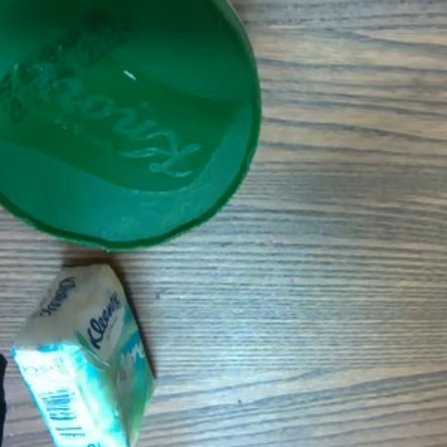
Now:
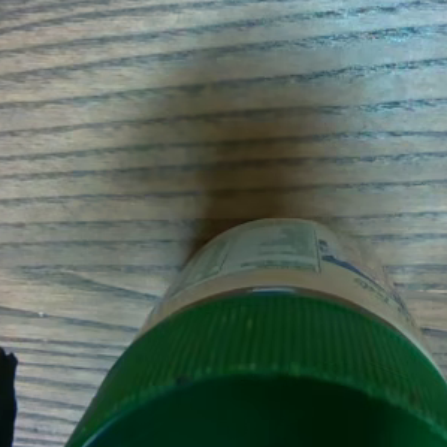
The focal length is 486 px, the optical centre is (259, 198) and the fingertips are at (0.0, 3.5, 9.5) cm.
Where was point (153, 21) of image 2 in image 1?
out of view
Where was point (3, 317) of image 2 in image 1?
out of view
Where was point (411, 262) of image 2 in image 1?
[255, 1]
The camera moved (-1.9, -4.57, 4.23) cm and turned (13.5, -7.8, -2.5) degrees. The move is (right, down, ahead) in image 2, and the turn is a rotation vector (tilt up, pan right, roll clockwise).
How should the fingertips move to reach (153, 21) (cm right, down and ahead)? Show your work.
In image 1: out of view, so can't triangulate
Depth: about 13.3 cm
Right of the camera = (x - centre x) * depth / focal length = (153 - 259) * 13.3 / 486 = -2.9 cm
Down from the camera = (y - centre y) * depth / focal length = (21 - 198) * 13.3 / 486 = -4.8 cm
From the fingertips = (right, down, depth) - fingertips = (-2.9, -4.8, 13.3) - (0.0, 3.5, 9.5) = (-2.9, -8.3, 3.8) cm
Between the fingers? no
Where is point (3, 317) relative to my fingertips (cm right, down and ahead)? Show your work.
In image 1: out of view, so can't triangulate
Depth: about 15.2 cm
Right of the camera = (x - centre x) * depth / focal length = (3 - 259) * 15.2 / 486 = -8.0 cm
Down from the camera = (y - centre y) * depth / focal length = (317 - 198) * 15.2 / 486 = 3.7 cm
From the fingertips = (right, down, depth) - fingertips = (-8.0, 3.7, 15.2) - (0.0, 3.5, 9.5) = (-8.0, 0.2, 5.7) cm
Between the fingers? no
